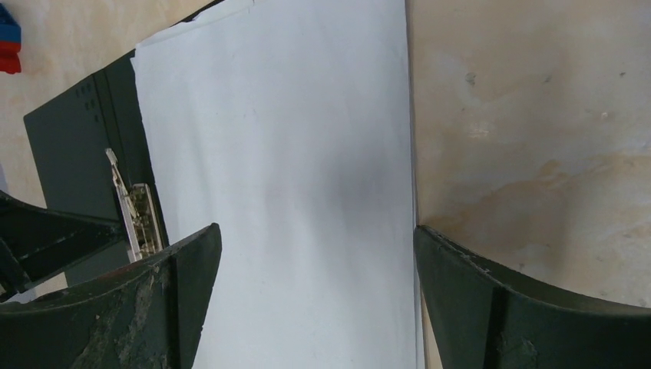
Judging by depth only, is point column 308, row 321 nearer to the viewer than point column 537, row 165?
no
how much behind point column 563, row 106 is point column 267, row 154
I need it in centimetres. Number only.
8.3
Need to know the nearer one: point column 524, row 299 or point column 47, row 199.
point column 524, row 299
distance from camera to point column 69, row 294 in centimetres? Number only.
7.6
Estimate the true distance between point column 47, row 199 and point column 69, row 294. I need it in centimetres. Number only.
47.9
